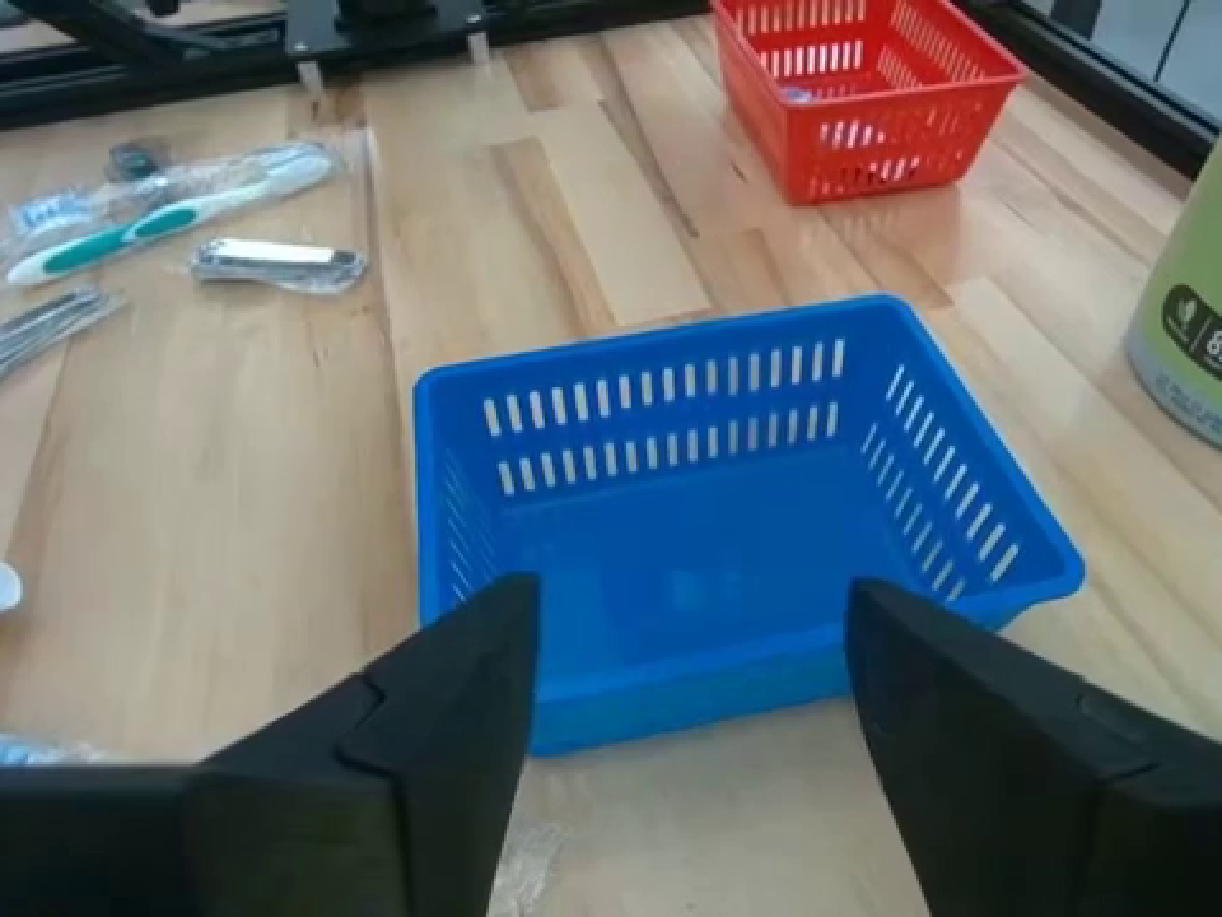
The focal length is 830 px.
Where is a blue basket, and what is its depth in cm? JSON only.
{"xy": [716, 467], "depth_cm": 28.7}
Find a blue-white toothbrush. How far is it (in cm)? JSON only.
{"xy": [296, 164], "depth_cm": 43.9}
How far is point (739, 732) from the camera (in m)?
0.227
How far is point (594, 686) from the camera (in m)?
0.177
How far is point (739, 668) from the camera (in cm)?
18.0
